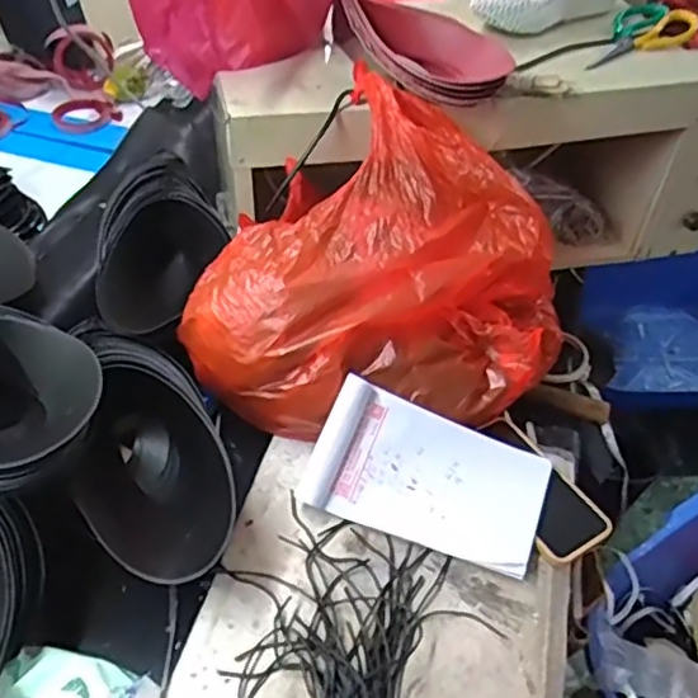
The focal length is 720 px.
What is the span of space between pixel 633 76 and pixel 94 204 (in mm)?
736

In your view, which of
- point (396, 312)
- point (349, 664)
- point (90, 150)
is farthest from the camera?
point (90, 150)

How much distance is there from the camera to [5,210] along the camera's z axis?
907mm

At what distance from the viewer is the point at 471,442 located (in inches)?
28.39

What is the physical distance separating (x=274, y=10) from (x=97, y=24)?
553 millimetres

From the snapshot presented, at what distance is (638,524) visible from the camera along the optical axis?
1497 millimetres

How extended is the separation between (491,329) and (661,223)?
0.428m

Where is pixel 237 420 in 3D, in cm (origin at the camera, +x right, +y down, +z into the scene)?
(-12.4, 8.0, 79.9)

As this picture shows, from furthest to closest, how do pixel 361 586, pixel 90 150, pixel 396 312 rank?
pixel 90 150
pixel 396 312
pixel 361 586

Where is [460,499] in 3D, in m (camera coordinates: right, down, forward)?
(0.108, 0.147, 0.699)

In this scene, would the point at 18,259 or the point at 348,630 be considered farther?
the point at 18,259

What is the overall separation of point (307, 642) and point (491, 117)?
1.929ft

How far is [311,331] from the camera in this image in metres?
0.701

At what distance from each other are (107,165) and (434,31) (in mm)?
508

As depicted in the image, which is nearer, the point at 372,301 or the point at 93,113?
the point at 372,301

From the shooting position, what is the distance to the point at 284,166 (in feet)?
2.613

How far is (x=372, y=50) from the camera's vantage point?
0.805 meters

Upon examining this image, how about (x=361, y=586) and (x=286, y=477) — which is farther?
(x=286, y=477)

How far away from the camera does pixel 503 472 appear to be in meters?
0.715

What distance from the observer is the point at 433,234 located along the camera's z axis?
71.2cm

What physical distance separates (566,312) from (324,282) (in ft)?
1.644

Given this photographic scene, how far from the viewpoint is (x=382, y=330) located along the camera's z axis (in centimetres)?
71.3

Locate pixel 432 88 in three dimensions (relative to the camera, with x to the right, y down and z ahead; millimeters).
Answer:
(90, -282, 773)
